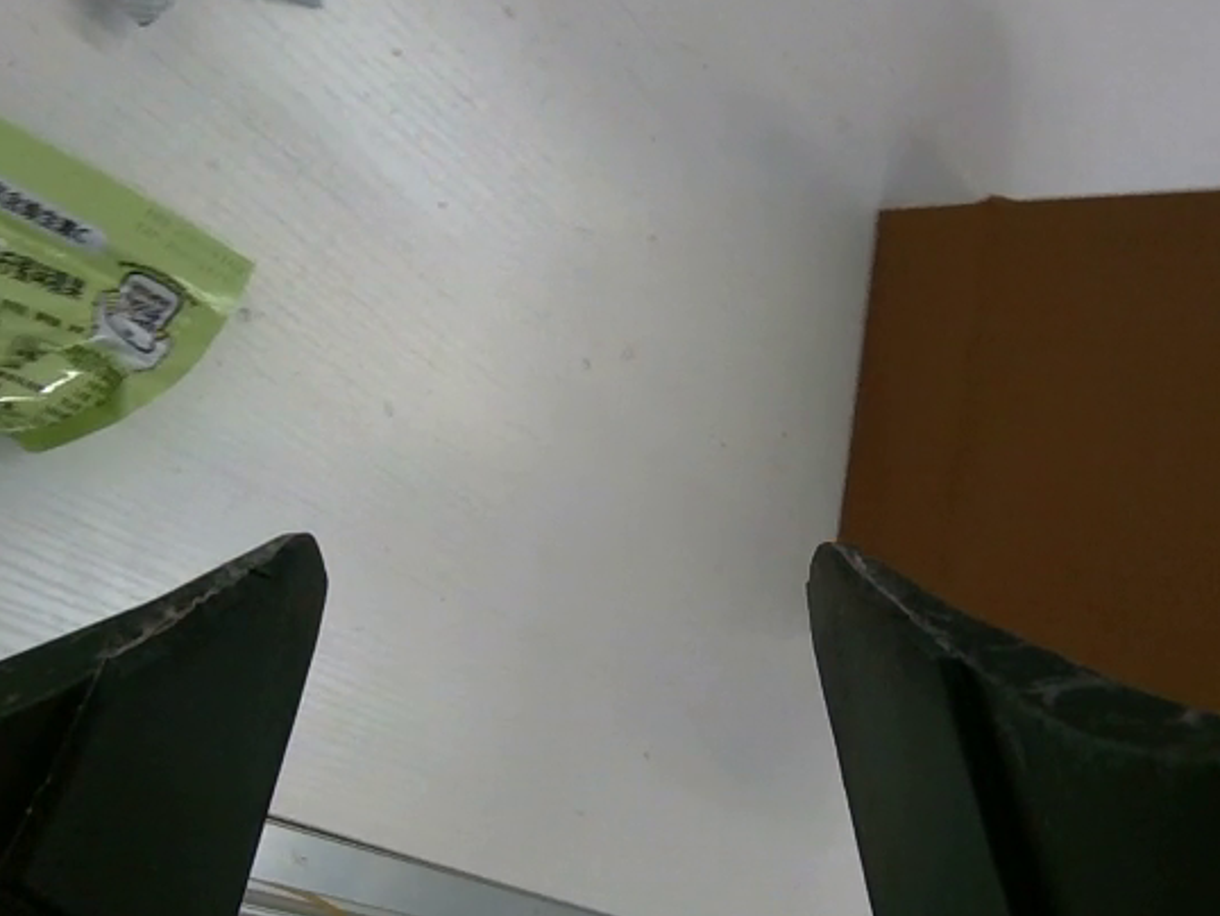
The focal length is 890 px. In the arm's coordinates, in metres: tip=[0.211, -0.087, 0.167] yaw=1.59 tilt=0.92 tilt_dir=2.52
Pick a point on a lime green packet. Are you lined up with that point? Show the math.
Lime green packet: at (48, 298)
Going straight down, the gripper lands at: (265, 435)
Gap right in the picture ≈ -0.055 m
Gap up in the picture ≈ 0.042 m
Picture right, in the arm's axes = (cos(yaw), sin(yaw)) = (cos(1.59), sin(1.59)) = (-0.019, 1.000)
Picture up, in the arm's axes = (-sin(yaw), cos(yaw)) = (-1.000, -0.019)
Move = gap right × picture right + gap up × picture up = -0.055 × (-0.019, 1.000) + 0.042 × (-1.000, -0.019) = (-0.041, -0.056) m
New position = tip + move = (0.211, -0.087) + (-0.041, -0.056) = (0.170, -0.143) m
Distance to move = √((-0.041)² + (-0.056)²) = 0.069 m
Lined up (within 0.02 m)? 0.069 ≥ 0.02, so no
